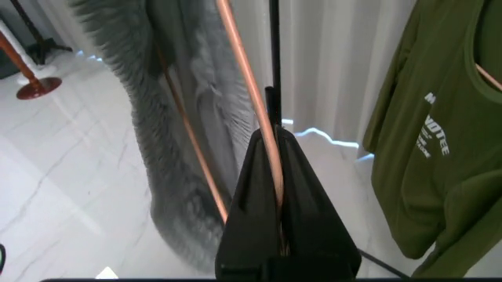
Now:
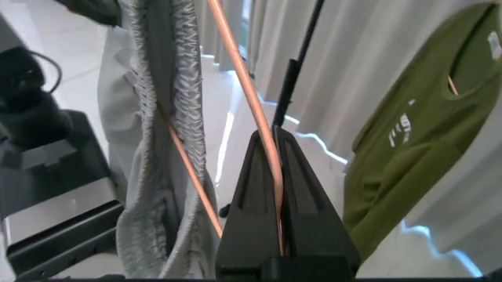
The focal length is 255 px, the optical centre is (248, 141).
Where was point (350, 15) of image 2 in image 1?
out of view
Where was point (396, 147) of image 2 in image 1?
[434, 158]
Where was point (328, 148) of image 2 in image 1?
[332, 137]
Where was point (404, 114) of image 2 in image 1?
[428, 117]
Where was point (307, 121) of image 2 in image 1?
[300, 118]
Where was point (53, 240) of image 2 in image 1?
out of view
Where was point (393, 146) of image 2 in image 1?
[428, 156]
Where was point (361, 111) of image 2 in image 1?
[352, 90]
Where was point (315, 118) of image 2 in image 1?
[307, 112]
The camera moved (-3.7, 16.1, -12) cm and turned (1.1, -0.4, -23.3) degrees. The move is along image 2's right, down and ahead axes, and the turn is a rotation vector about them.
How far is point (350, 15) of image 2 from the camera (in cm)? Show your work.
Match in image 1: out of view, so can't triangulate
Estimated depth: about 126.2 cm
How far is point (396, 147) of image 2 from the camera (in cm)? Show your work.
Match in image 1: (434, 158)
Lens distortion: small
Corrected for the turn = (434, 158) rotated by (-1.1, 0.4, 23.3) degrees = (414, 236)
Disparity in y = 236 - 147 = 89 px
Pixels from centre = 236 - 141 = 95 px
Depth = (focal length * move down - pixels from centre * move ahead) / disparity = (255 * 16.1 - 95 * (-12)) / 89 = (4105.5 - (-1140)) / 89 = 5245.5 / 89 = 58.9 cm
